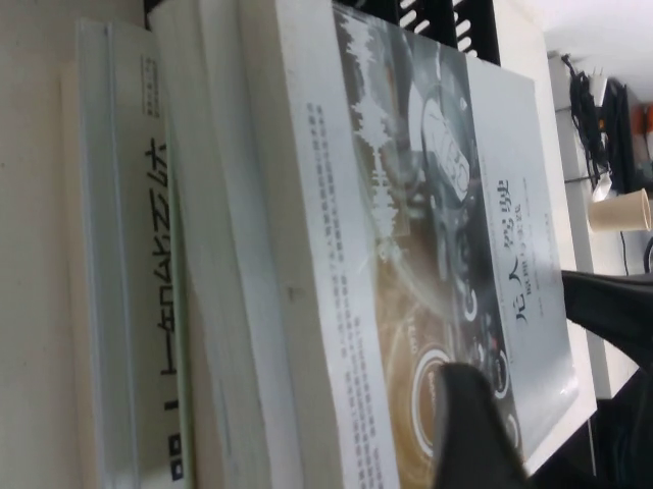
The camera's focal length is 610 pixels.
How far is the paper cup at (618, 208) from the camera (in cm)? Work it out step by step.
Physical size ≈ 5.9 cm
Edges: (617, 196), (621, 230)
Size in the image = √((621 - 617)² + (230 - 196)²) = 34 px
Depth = focal length · physical size / size in the image = 610 · 5.9 / 34 = 105.9 cm
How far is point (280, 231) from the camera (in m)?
0.180
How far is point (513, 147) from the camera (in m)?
0.329
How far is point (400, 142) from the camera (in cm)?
22.8
